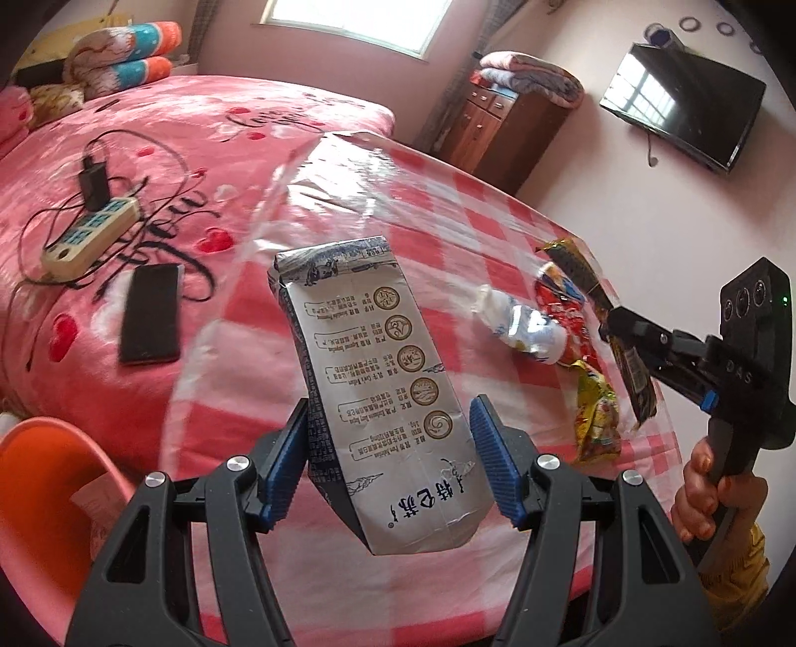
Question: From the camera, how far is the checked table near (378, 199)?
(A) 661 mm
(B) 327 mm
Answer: (B) 327 mm

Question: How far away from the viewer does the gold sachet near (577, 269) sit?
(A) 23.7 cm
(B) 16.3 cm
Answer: (B) 16.3 cm

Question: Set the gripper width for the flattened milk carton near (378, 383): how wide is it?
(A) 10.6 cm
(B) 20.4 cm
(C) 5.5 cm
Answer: (C) 5.5 cm

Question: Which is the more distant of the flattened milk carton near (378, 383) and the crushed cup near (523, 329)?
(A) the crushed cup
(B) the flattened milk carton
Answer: (A) the crushed cup

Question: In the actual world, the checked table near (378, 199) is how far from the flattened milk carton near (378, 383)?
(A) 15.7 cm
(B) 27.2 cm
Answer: (B) 27.2 cm

